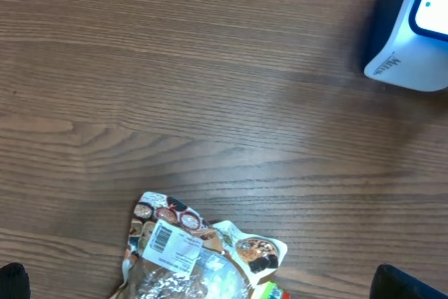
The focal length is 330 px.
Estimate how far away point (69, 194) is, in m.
0.34
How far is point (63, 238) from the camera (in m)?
0.34
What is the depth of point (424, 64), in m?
0.31
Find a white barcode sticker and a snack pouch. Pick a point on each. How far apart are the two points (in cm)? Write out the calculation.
White barcode sticker: pixel (172, 250), depth ≈ 30.5 cm
Snack pouch: pixel (199, 266), depth ≈ 30.3 cm
Gap in the image plane ≈ 2.9 cm
Depth gap = 30.5 − 30.3 = 0.2 cm
Total distance = √(gap in the image plane² + depth gap²) = √(2.9² + 0.2²) = 2.9 cm
